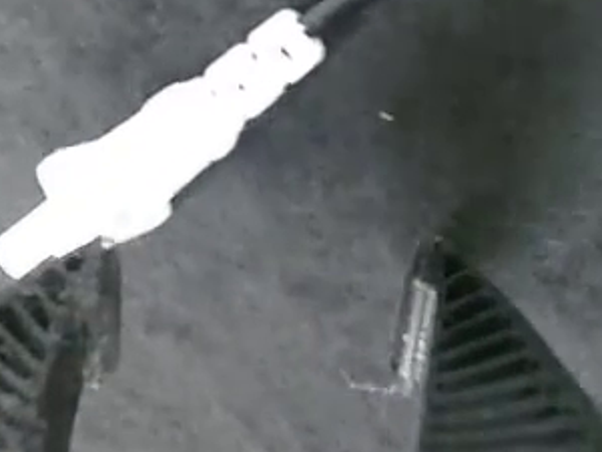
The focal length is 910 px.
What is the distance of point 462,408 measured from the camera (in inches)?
3.93

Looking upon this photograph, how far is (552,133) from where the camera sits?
117mm

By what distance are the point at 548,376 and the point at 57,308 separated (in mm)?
58

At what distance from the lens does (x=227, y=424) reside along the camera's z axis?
6.32 inches

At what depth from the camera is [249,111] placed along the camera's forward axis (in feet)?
0.419

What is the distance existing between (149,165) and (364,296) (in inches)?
1.46

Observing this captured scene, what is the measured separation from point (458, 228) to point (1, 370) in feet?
0.207

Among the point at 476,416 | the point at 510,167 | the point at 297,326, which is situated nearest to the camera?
the point at 476,416

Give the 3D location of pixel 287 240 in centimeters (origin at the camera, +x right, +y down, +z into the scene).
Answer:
(-0.2, 0.2, 13.8)

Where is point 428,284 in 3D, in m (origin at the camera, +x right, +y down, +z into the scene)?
(0.016, 0.007, 0.121)

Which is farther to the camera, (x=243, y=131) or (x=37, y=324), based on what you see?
(x=243, y=131)

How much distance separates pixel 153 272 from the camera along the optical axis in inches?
5.86

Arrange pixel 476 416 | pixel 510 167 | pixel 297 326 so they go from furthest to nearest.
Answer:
pixel 297 326 → pixel 510 167 → pixel 476 416

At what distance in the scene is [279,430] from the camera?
15.7cm

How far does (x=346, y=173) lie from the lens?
129 millimetres

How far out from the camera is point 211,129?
0.129 meters

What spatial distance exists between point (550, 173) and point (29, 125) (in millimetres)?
79

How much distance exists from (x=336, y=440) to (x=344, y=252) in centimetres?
3.6

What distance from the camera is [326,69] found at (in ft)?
0.400

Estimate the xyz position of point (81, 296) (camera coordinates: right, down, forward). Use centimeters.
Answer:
(-2.8, 0.9, 11.6)

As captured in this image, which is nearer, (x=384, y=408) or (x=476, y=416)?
(x=476, y=416)

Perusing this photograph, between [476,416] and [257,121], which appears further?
[257,121]

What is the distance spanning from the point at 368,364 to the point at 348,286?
0.046 feet
